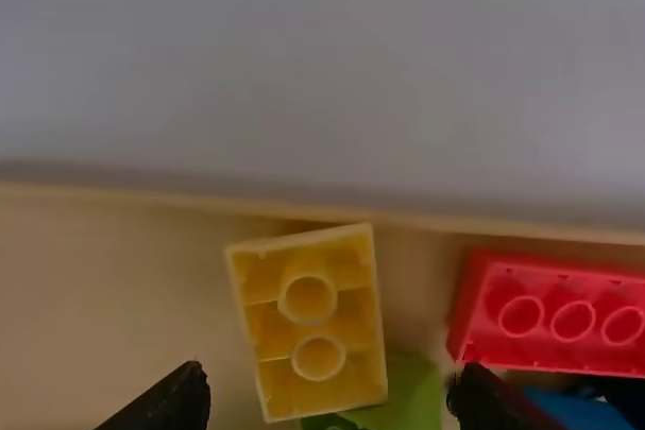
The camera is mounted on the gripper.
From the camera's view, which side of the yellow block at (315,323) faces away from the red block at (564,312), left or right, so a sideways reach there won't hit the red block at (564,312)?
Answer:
left
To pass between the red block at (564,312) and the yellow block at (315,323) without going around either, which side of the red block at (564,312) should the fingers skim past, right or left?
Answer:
left
